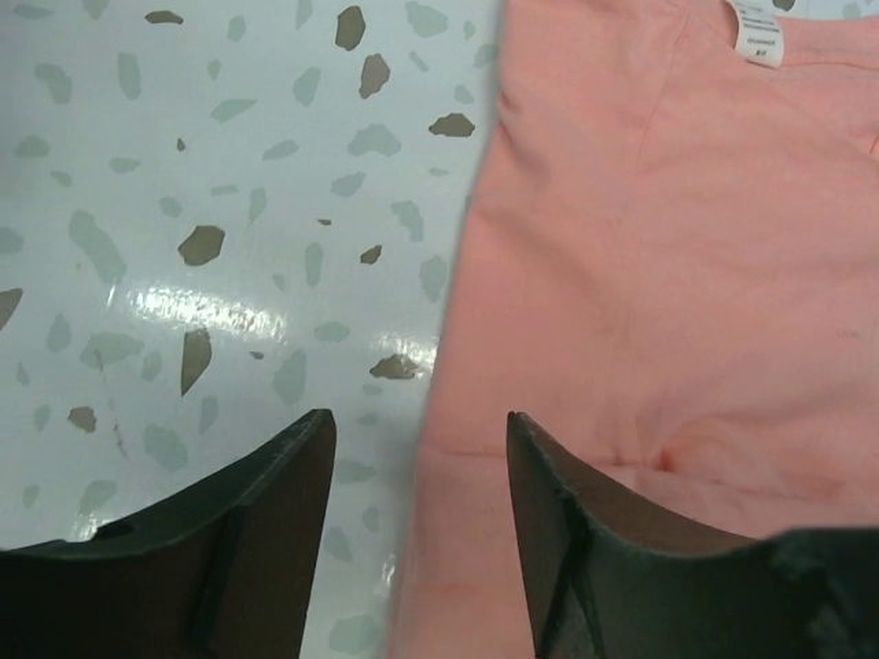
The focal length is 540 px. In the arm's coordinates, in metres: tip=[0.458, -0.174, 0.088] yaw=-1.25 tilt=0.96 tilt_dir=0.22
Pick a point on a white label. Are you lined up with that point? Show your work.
White label: pixel (761, 40)
Going straight down, the gripper lands at: (402, 412)
Error right in the image ≈ 0.172 m
Error up in the image ≈ 0.179 m
Image right, in the arm's axes = (cos(yaw), sin(yaw)) = (cos(-1.25), sin(-1.25)) = (0.315, -0.949)
Image up, in the arm's axes = (-sin(yaw), cos(yaw)) = (0.949, 0.315)
Move = error right × image right + error up × image up = 0.172 × (0.315, -0.949) + 0.179 × (0.949, 0.315) = (0.224, -0.107) m
Goal = tip + move = (0.458, -0.174) + (0.224, -0.107) = (0.682, -0.281) m
Distance to move = √(0.224² + (-0.107)²) = 0.248 m
Lined up (within 0.02 m)? 0.248 ≥ 0.02, so no
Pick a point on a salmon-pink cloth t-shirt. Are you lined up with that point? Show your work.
Salmon-pink cloth t-shirt: pixel (666, 294)
Going straight down, the gripper lands at: (402, 412)
Error right in the image ≈ 0.114 m
Error up in the image ≈ 0.051 m
Image right, in the arm's axes = (cos(yaw), sin(yaw)) = (cos(-1.25), sin(-1.25)) = (0.315, -0.949)
Image up, in the arm's axes = (-sin(yaw), cos(yaw)) = (0.949, 0.315)
Move = error right × image right + error up × image up = 0.114 × (0.315, -0.949) + 0.051 × (0.949, 0.315) = (0.084, -0.092) m
Goal = tip + move = (0.458, -0.174) + (0.084, -0.092) = (0.542, -0.266) m
Distance to move = √(0.084² + (-0.092)²) = 0.125 m
Lined up (within 0.02 m)? 0.125 ≥ 0.02, so no
